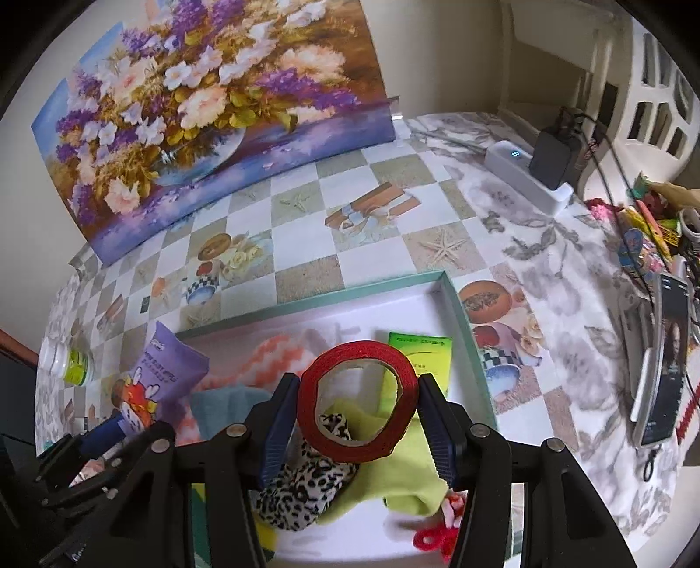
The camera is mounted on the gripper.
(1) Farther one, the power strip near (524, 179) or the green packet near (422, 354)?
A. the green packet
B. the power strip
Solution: B
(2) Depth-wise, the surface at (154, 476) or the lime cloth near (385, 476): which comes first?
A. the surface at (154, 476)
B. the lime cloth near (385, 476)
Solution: A
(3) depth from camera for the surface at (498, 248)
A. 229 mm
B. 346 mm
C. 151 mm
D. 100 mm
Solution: A
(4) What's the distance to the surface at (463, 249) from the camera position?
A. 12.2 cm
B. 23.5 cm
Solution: B
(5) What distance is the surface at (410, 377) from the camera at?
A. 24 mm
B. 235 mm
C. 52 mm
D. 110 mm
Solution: D
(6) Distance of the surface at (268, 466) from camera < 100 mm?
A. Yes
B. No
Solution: A
